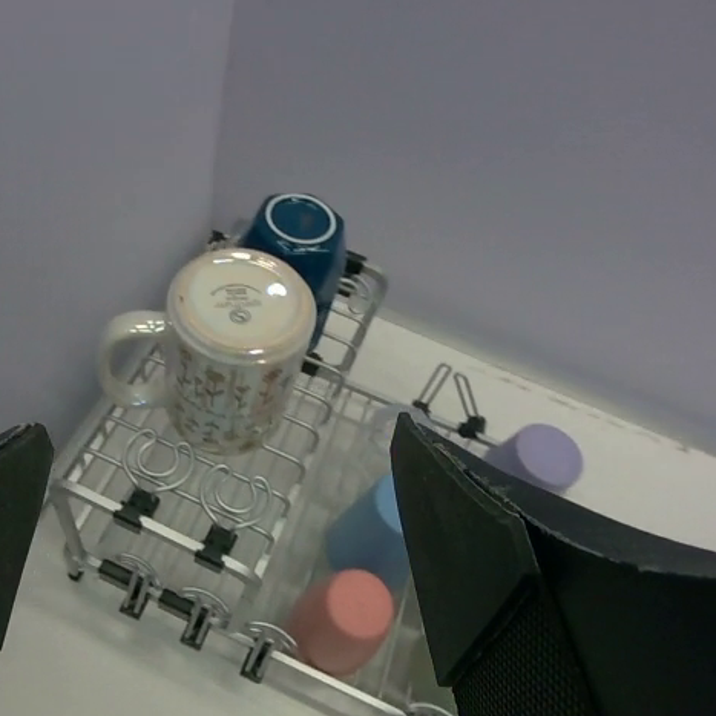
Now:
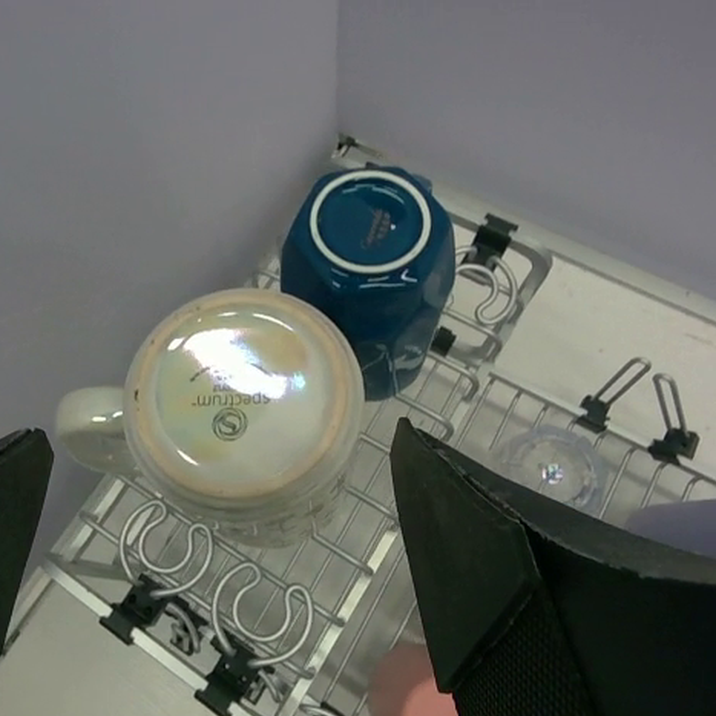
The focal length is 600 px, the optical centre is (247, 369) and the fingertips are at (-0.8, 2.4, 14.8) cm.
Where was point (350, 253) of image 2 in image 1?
[292, 233]
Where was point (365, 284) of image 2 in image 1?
[303, 249]
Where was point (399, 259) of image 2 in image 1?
[320, 237]
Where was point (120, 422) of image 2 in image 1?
[159, 327]
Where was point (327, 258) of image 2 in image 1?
[278, 235]
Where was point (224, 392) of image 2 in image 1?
[234, 299]
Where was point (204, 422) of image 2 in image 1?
[224, 315]
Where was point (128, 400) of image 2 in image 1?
[174, 303]
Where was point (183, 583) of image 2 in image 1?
[174, 482]
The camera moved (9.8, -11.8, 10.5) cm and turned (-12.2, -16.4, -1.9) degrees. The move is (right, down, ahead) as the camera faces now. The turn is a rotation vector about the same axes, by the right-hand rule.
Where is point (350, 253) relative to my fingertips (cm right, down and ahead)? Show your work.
Same point in image 1: (292, 233)
Lens distortion: small
Corrected for the turn = (292, 233) rotated by (12.2, 16.4, 1.9) degrees = (493, 78)
Disparity in y = 78 - 253 = -175 px
Pixels from centre = 78 - 369 = -291 px
Depth = (focal length × move down - pixels from centre × move ahead) / disparity = (600 × (-11.8) - (-291) × 10.5) / (-175) = (-7080 - (-3055.5)) / (-175) = -4024.5 / (-175) = 23.0 cm
Right of the camera = (x - centre x) × depth / focal length = (350 - 247) × 23.0 / 600 = 3.9 cm
Down from the camera = (y - centre y) × depth / focal length = (253 - 369) × 23.0 / 600 = -4.4 cm
From the fingertips = (right, down, depth) - fingertips = (3.9, -4.4, 23.0) - (-0.8, 2.4, 14.8) = (4.7, -6.8, 8.2) cm
Is that point where the fingertips would close? no
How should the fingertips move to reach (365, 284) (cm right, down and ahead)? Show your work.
Same point in image 1: (303, 249)
Lens distortion: small
Corrected for the turn = (303, 249) rotated by (12.2, 16.4, 1.9) degrees = (505, 97)
Disparity in y = 97 - 284 = -187 px
Pixels from centre = 97 - 369 = -272 px
Depth = (focal length × move down - pixels from centre × move ahead) / disparity = (600 × (-11.8) - (-272) × 10.5) / (-187) = (-7080 - (-2856)) / (-187) = -4224 / (-187) = 22.6 cm
Right of the camera = (x - centre x) × depth / focal length = (365 - 247) × 22.6 / 600 = 4.4 cm
Down from the camera = (y - centre y) × depth / focal length = (284 - 369) × 22.6 / 600 = -3.2 cm
From the fingertips = (right, down, depth) - fingertips = (4.4, -3.2, 22.6) - (-0.8, 2.4, 14.8) = (5.2, -5.6, 7.8) cm
Is that point where the fingertips would close? no
